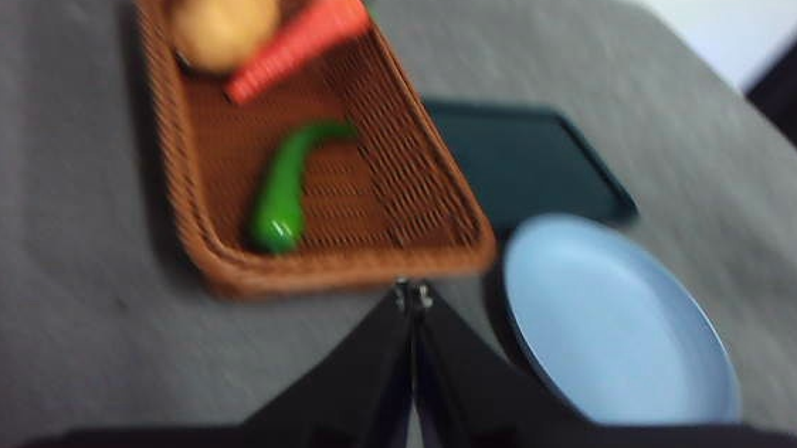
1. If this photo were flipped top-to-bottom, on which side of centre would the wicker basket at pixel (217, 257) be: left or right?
left
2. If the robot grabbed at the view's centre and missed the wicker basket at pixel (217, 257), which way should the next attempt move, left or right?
left
